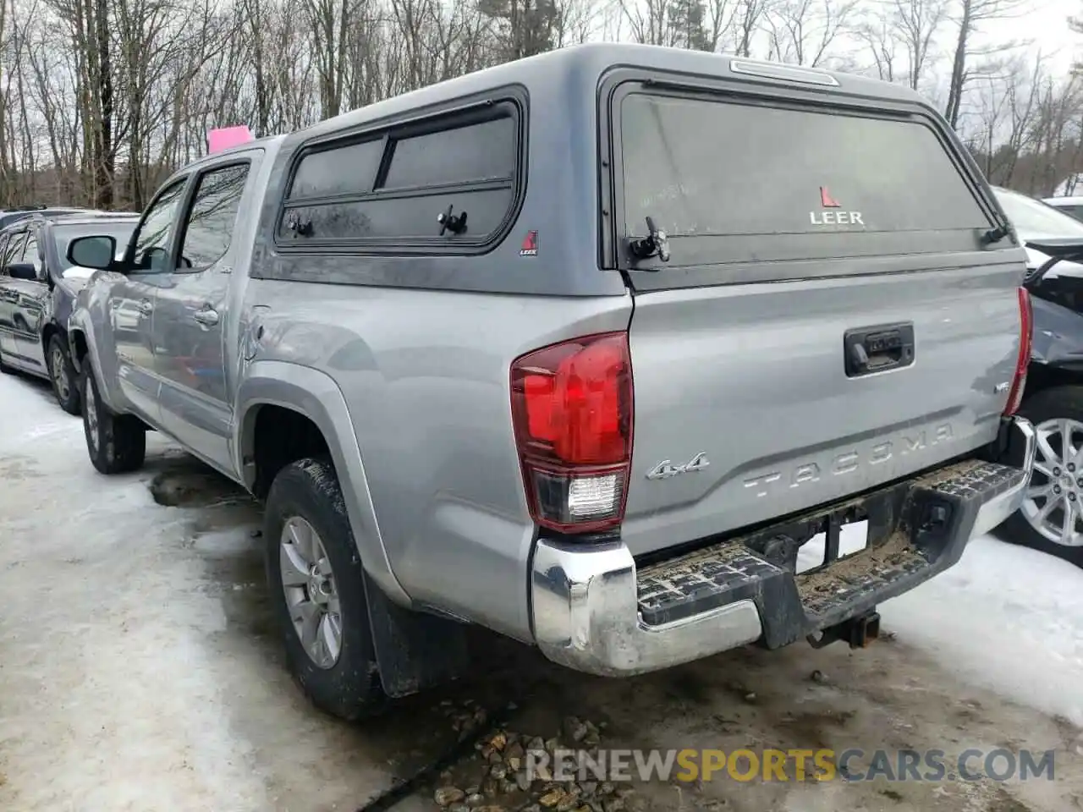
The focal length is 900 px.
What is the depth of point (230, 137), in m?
6.246
